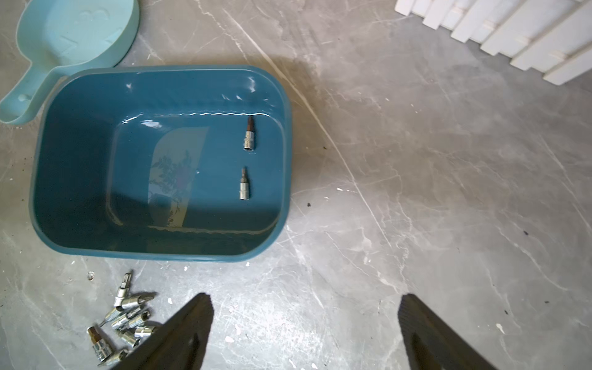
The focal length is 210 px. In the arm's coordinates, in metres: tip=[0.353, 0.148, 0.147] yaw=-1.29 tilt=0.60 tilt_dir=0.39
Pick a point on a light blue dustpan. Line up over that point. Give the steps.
Light blue dustpan: pixel (75, 36)
Where the gripper would land: (311, 251)
Gap right in the image ≈ -0.324 m
Gap up in the image ≈ 0.261 m
Image right, in the arm's axes = (cos(yaw), sin(yaw)) = (cos(-1.29), sin(-1.29)) = (0.277, -0.961)
Image up, in the arm's axes = (-sin(yaw), cos(yaw)) = (0.961, 0.277)
Move = gap right × image right + gap up × image up = -0.324 × (0.277, -0.961) + 0.261 × (0.961, 0.277) = (0.161, 0.384) m
Goal = tip + move = (0.353, 0.148) + (0.161, 0.384) = (0.514, 0.532) m
Distance to move = √(0.161² + 0.384²) = 0.416 m
Lined up to begin with (within 0.02 m)? 0.416 ≥ 0.02, so no
